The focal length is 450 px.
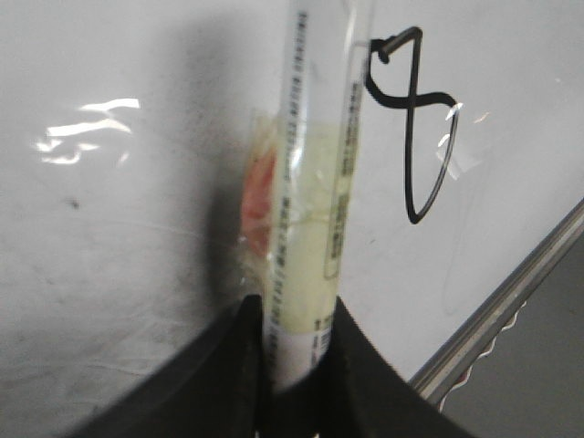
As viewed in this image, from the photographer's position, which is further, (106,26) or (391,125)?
(391,125)

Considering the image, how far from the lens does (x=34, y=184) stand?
0.284 feet

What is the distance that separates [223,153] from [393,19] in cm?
7.0

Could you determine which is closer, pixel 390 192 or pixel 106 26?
pixel 106 26

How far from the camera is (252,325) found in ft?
0.310

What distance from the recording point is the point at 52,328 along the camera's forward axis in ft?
0.308

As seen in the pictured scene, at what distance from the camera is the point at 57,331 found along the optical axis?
9.5 cm

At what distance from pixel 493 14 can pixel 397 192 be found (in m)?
0.078

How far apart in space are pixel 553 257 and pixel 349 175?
0.692 feet

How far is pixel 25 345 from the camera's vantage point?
3.59 inches

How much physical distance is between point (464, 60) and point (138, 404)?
151 mm

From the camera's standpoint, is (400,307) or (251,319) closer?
(251,319)

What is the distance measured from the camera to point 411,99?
0.151 m

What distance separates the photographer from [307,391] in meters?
0.093

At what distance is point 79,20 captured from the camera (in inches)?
3.36

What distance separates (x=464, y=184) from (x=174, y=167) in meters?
0.125

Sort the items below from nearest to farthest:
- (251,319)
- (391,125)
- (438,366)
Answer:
(251,319) → (391,125) → (438,366)

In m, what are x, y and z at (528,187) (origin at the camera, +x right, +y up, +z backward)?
(0.113, 0.006, -0.217)

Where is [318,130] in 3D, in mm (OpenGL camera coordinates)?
(5, 12, -79)

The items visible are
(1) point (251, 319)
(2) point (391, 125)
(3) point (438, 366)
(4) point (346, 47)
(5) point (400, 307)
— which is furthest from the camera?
(3) point (438, 366)

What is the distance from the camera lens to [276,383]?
9.2cm

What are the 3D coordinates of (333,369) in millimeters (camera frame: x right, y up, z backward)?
(7, -31, -82)

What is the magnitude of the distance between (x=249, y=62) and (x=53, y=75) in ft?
0.142
